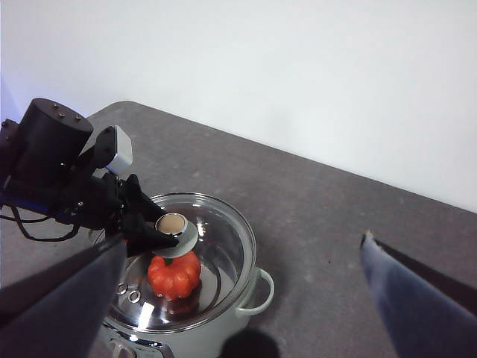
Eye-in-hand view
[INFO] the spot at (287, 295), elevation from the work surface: 0.000 m
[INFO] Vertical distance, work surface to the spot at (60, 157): 0.331 m
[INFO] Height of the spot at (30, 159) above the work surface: 0.335 m
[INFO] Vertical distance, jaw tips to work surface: 0.436 m
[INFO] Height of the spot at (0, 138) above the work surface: 0.351 m
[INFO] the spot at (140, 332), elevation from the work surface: 0.138 m
